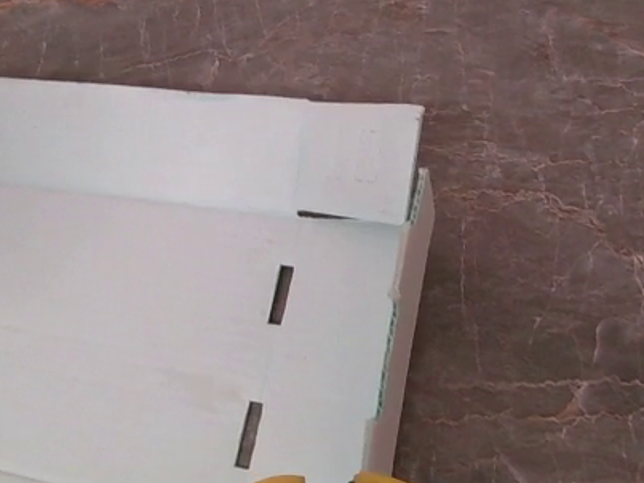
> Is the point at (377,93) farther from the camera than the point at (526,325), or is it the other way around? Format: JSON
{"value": "point at (377,93)"}
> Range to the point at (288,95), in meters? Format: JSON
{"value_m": 0.238}
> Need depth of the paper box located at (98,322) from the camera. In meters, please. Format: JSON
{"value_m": 0.214}
